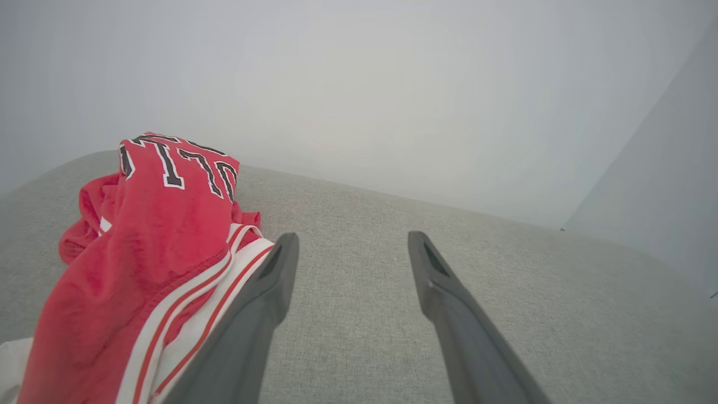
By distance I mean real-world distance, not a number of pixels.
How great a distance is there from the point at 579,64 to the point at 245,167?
0.631 metres

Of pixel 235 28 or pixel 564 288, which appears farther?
pixel 235 28

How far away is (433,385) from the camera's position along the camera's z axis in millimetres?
204

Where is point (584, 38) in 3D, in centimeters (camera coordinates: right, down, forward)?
(41.1, -28.4, 47.8)

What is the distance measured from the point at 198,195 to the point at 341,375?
6.62 inches

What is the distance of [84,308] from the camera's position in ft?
0.472

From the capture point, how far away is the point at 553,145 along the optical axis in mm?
586

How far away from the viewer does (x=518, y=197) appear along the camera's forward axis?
0.651m

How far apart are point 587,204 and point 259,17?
2.736 feet

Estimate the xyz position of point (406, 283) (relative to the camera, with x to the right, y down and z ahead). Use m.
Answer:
(0.049, 0.090, 0.277)

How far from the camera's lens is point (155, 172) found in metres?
0.189

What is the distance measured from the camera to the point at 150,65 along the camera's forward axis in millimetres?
454

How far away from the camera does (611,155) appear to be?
0.613 m

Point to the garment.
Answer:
(157,224)

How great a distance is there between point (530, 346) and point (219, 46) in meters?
0.578

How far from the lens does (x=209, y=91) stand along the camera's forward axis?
18.97 inches

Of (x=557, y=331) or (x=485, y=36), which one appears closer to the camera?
(x=557, y=331)

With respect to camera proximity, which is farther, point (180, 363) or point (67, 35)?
point (67, 35)
